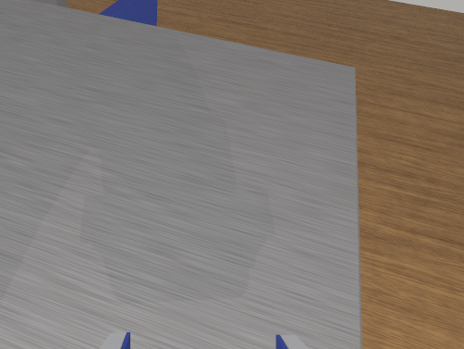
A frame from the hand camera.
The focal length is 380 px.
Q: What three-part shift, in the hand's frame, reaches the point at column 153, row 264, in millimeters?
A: 27 mm left, 15 mm up and 85 mm forward
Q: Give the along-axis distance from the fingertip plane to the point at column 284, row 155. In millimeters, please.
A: about 176 mm
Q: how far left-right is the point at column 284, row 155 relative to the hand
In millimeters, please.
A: 83 mm right
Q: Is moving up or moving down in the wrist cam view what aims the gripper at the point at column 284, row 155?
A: up
